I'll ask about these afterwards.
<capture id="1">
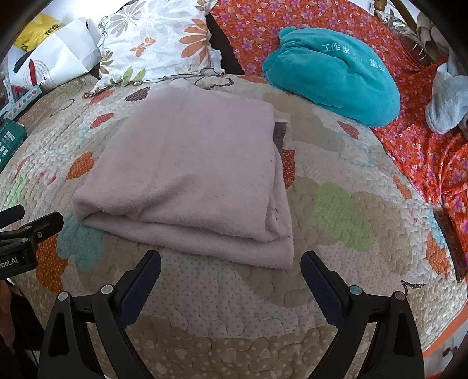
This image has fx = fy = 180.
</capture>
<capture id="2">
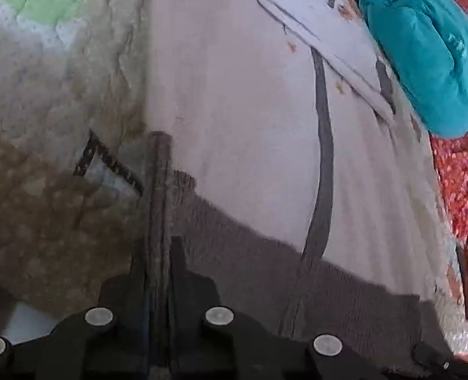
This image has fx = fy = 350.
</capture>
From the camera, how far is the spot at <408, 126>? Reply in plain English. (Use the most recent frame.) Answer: Somewhere near 601 mm.
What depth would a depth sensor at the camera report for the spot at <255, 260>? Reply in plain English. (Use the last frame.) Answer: Somewhere near 202 mm.
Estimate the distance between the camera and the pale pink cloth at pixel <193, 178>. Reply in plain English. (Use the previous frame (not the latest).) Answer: Around 139 mm.
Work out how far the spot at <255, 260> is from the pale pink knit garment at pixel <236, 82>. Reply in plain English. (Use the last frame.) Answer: roughly 130 mm
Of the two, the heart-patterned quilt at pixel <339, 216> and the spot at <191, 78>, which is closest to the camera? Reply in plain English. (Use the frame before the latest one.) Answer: The closer one is the heart-patterned quilt at pixel <339, 216>.
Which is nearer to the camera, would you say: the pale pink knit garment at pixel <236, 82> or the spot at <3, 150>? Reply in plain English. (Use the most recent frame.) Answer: Looks like the spot at <3, 150>.
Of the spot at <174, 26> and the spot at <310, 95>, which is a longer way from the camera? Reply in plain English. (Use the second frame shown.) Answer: It's the spot at <310, 95>.
